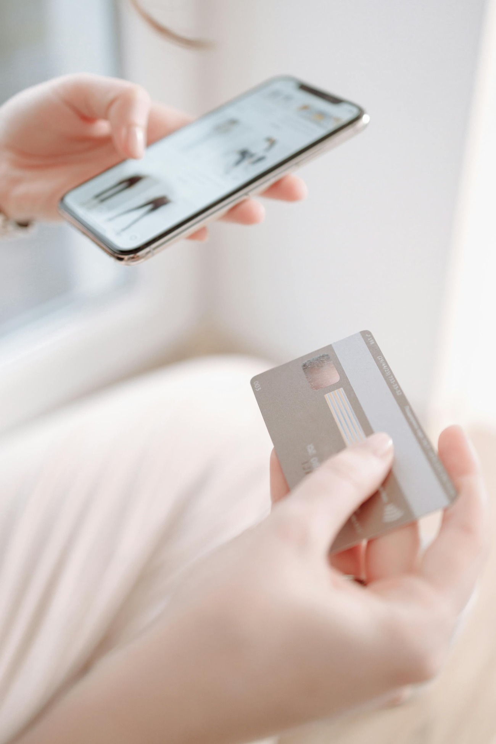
<question>The smartphone @ column 209, row 167 — how long is it? Tell me briefly.</question>
<answer>169 millimetres.</answer>
<question>The credit card @ column 347, row 418 — how wide is it in reality? Tell me briefly.</question>
<answer>About 74 millimetres.</answer>
<question>distance from camera to the credit card @ column 347, row 418? Answer in a sentence.</question>
<answer>The depth is 355 millimetres.</answer>
<question>How far back from the lens is the smartphone @ column 209, row 167? Tell me briefly.</question>
<answer>554 millimetres, roughly.</answer>
